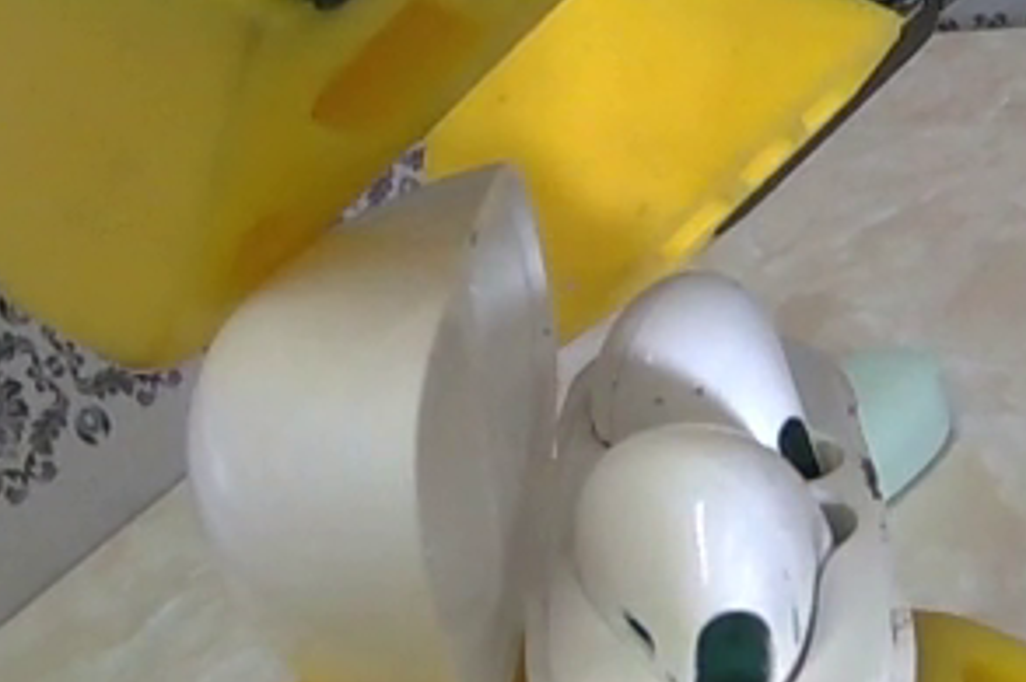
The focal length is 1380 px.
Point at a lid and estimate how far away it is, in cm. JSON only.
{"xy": [372, 403], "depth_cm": 6.7}
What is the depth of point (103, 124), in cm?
6.8
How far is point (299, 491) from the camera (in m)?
0.066
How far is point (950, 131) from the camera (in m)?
0.619
